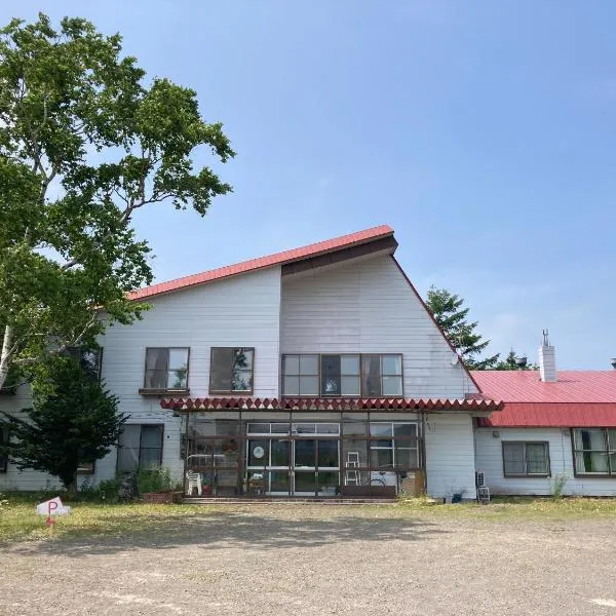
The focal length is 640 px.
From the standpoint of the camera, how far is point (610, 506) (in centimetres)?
1895

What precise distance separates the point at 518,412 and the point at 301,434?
840 cm

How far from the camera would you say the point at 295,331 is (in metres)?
23.3

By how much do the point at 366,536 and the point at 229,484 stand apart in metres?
8.37

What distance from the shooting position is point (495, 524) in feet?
46.6

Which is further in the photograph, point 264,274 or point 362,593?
point 264,274

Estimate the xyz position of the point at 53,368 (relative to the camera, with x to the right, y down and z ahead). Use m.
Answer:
(-6.60, 1.56, 16.70)

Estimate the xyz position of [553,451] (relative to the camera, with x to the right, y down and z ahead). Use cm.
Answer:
(872, 508, 2280)

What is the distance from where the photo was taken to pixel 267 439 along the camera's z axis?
795 inches

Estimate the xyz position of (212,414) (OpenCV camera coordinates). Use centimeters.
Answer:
(-306, 339, 2050)

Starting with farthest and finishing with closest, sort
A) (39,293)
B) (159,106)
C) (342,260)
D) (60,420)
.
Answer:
(342,260) > (60,420) > (159,106) > (39,293)

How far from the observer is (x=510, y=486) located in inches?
886

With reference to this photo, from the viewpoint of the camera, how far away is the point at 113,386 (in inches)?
870

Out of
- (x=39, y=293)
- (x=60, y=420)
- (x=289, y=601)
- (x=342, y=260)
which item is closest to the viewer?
(x=289, y=601)

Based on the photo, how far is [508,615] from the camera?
21.7 feet

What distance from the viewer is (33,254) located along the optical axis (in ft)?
41.8

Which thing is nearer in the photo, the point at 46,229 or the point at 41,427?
the point at 46,229

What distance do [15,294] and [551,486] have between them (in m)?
18.3

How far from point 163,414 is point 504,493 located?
1216cm

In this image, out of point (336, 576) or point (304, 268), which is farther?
point (304, 268)

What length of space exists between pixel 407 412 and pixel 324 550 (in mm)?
10166

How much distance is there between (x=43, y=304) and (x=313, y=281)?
37.9 feet

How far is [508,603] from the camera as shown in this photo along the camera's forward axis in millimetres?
7137
